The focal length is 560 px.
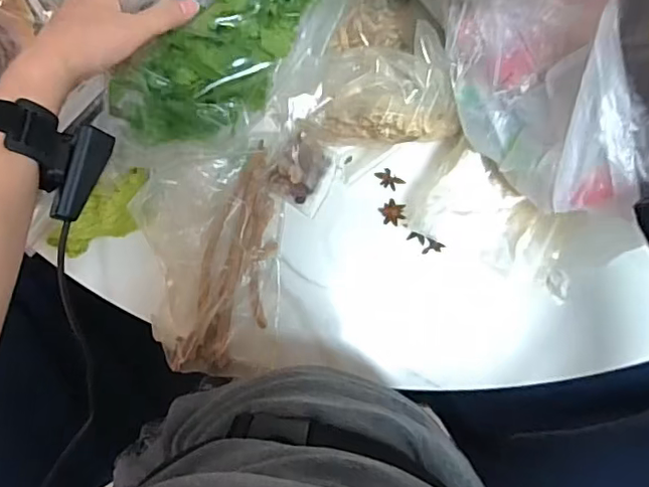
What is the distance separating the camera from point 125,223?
52.1 centimetres

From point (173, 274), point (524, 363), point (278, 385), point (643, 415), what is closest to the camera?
point (278, 385)

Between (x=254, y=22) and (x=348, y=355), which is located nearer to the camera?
(x=254, y=22)

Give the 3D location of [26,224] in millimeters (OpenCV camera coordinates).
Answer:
(-192, -12, 332)

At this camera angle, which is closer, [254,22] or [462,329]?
[254,22]

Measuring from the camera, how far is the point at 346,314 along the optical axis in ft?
1.875

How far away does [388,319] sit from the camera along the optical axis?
0.573m

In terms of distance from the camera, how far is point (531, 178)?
1.454 ft

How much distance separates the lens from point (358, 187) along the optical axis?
1.857 ft

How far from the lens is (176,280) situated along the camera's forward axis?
51.1 cm

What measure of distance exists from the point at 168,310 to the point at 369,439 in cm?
24.1

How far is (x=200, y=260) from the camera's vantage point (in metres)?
0.537

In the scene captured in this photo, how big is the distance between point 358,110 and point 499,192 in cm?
14.2

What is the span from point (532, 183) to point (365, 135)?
0.505ft

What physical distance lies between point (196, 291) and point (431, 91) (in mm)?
281

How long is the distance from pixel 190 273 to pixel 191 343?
6.8 cm

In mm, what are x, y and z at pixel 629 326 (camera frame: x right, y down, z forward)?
(269, 76, 570)

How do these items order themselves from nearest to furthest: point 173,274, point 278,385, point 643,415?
point 278,385 → point 173,274 → point 643,415

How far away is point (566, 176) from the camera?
41.2 centimetres

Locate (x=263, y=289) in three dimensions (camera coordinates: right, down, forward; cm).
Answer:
(-6.3, 4.5, 54.8)

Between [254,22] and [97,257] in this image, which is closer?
[254,22]

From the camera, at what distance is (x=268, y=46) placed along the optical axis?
433mm

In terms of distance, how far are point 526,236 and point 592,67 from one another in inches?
6.46
